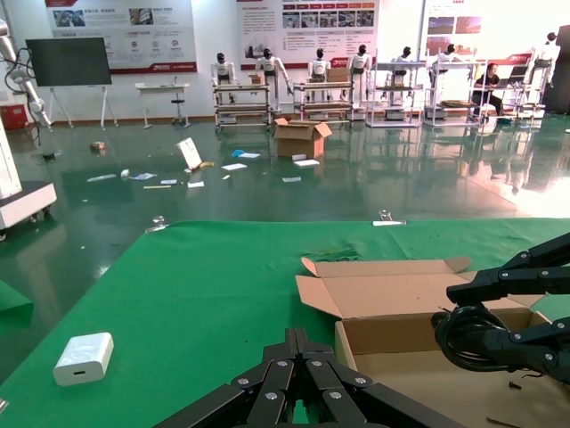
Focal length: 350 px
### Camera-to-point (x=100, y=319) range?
Approx. 51 centimeters

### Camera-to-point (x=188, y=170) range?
Approx. 356 centimeters

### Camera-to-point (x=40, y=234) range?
Approx. 227 centimeters

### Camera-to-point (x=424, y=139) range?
Approx. 453 centimeters

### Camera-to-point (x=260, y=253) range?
Approx. 69 centimeters

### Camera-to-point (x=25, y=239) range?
Approx. 218 centimeters

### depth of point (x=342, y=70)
Approx. 505 centimeters

